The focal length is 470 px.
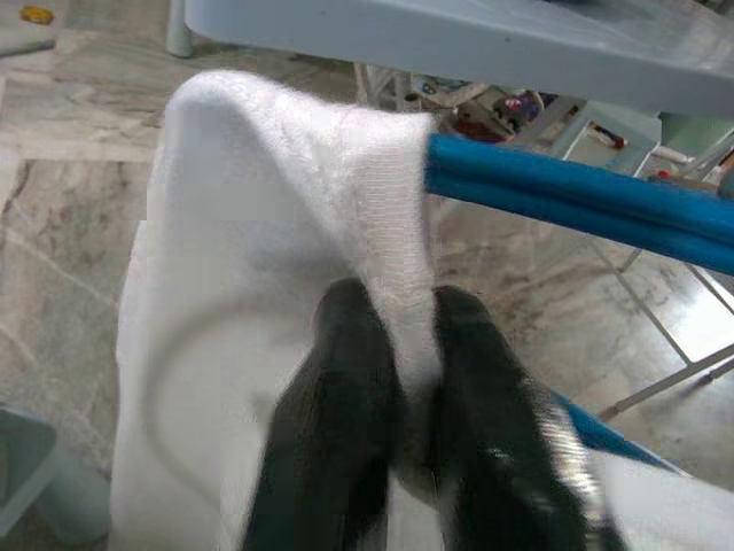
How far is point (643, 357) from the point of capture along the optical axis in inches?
51.14

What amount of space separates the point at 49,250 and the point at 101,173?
26.8cm

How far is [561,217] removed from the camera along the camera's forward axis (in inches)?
2.80

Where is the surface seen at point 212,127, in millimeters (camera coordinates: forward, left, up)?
(90, 31, 29)

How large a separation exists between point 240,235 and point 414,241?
1.94 inches

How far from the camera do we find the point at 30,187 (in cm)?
103.1

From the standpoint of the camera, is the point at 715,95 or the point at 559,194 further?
the point at 715,95

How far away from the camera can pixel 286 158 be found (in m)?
0.08

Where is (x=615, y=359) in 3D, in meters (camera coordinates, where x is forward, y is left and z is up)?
(1.255, -0.671, -0.231)

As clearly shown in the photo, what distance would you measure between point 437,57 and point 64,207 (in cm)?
101.0

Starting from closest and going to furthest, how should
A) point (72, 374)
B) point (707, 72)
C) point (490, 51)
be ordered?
point (490, 51) < point (707, 72) < point (72, 374)

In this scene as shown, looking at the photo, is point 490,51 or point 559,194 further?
point 490,51

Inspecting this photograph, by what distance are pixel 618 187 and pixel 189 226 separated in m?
0.09

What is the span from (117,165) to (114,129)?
0.16 metres

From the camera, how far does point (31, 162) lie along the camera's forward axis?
1082 millimetres

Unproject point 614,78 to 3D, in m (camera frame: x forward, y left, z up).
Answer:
(0.388, -0.207, 0.166)

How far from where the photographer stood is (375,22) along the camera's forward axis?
29.9 cm

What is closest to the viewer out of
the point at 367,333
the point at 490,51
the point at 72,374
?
the point at 367,333

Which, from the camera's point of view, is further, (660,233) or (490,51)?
(490,51)

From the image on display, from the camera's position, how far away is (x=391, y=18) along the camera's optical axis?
0.988 ft

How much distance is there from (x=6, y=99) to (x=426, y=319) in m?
1.54

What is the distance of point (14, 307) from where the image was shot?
33.42 inches

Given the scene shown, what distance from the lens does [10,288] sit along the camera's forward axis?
0.87 metres
